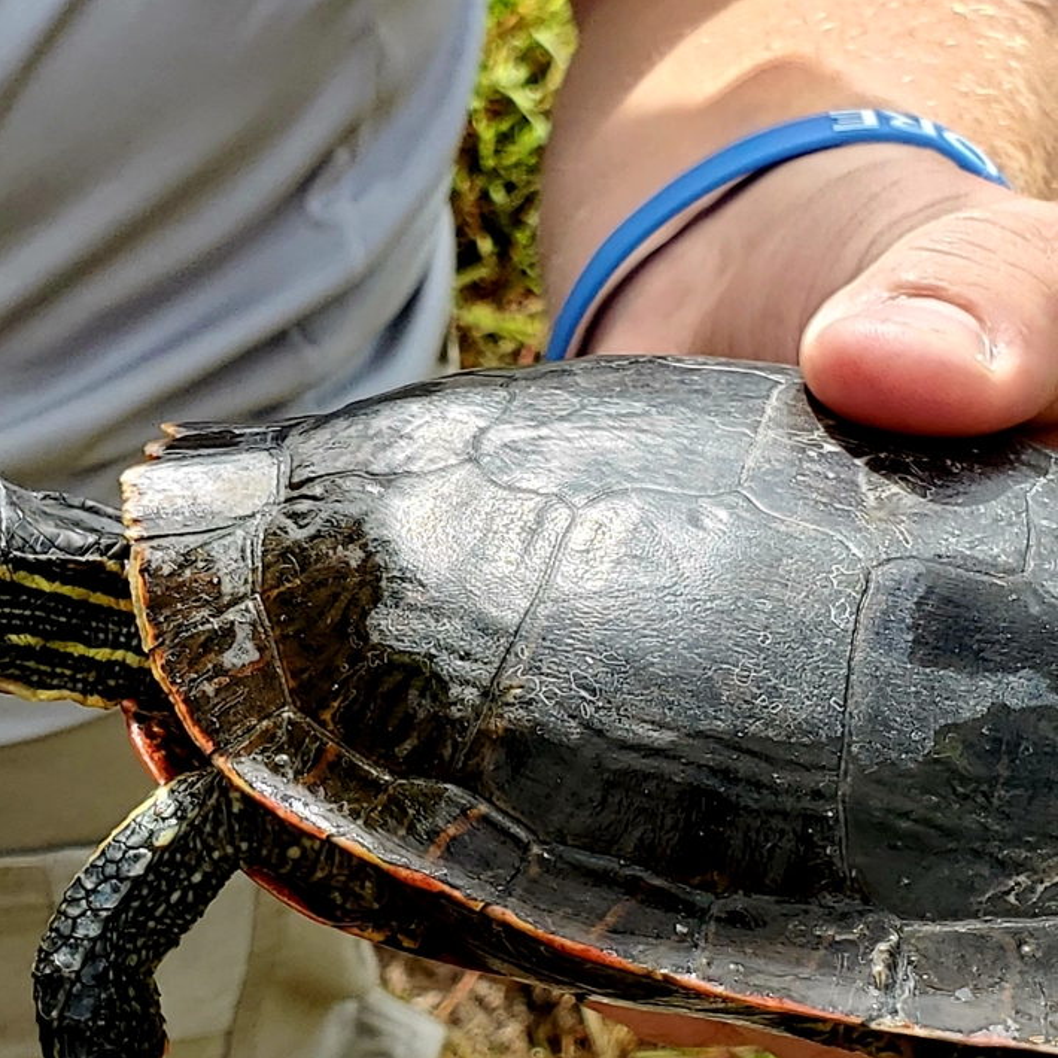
**What's the distance from my viewpoint to pixel column 267, row 717? Report lengths in centimetres. Leave out the unit.**
26.9

**What's the z-distance of the blue silicone wristband at column 738, row 169 from the camera? Report lengths in centimetres. Leave out the unit.**
33.2

**Give me the depth of pixel column 632, row 775. Report lengths in centimetres. Leave out the unit.**
25.6

**Depth reading at pixel column 619, row 586? Report lengths in centimetres. Leave out the unit.**
25.8

**The blue silicone wristband at column 738, row 169 and pixel column 619, row 586: distance? Report lengths in centimetres. Leave out the unit.**
10.1

**Along the viewing direction, how far away is pixel column 394, row 751? Report lengths in centimetres. Leave out the unit.**
26.3

